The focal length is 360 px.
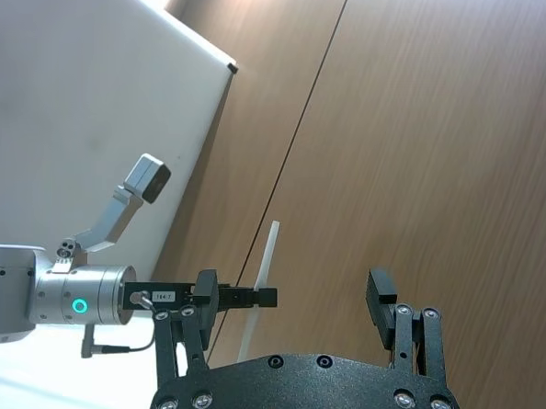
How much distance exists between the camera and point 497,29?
449 millimetres

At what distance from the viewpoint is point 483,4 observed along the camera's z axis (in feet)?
1.538

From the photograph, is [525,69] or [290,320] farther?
[290,320]

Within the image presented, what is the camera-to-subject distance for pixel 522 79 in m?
0.416

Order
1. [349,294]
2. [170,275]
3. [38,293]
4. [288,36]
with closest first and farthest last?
[38,293]
[349,294]
[288,36]
[170,275]

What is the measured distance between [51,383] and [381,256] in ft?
1.586

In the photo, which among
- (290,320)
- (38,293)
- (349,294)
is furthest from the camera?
(290,320)

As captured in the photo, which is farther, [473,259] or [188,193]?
[188,193]

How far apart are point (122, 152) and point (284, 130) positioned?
1.216 feet

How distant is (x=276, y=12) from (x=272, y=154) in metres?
0.344

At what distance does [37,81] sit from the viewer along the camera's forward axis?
2.236 feet

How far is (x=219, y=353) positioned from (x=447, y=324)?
45.7 cm

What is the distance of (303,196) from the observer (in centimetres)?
62.6

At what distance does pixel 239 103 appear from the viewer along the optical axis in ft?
2.721

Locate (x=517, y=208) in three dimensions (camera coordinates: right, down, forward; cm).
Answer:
(26.3, 0.4, 39.0)

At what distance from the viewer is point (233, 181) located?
0.778 m

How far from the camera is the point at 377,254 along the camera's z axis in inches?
19.74

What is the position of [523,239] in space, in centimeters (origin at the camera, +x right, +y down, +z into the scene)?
(26.2, 3.7, 38.0)

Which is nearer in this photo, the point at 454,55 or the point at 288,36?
the point at 454,55

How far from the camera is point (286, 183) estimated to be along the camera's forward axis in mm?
663

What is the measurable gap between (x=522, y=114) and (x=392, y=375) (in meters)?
0.416

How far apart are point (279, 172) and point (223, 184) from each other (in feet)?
0.566

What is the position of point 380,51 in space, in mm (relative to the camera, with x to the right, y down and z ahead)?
(170, -243, 574)
